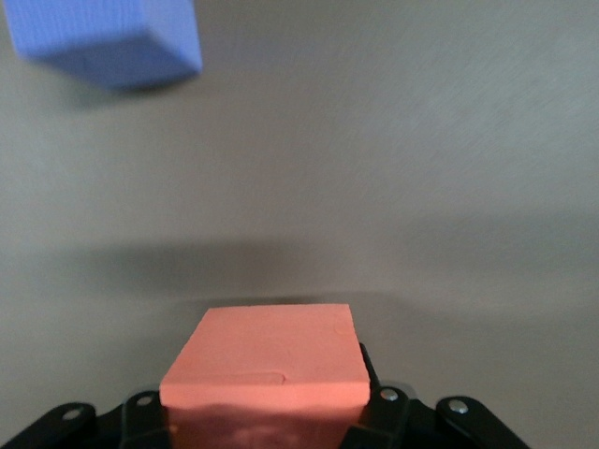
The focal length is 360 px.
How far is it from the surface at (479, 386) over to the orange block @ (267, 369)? 15.3 centimetres
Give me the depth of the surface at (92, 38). 13.6 centimetres
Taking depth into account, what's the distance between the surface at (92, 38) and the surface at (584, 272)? 25.5 centimetres
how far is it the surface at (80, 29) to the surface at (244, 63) 7.9 centimetres
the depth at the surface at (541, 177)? 18.7 centimetres
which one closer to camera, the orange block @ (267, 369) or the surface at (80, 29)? the orange block @ (267, 369)
